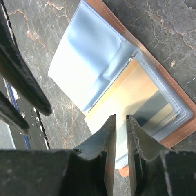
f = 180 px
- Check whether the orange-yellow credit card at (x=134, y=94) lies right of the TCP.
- Yes.
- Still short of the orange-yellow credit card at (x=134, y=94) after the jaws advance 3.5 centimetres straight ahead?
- No.
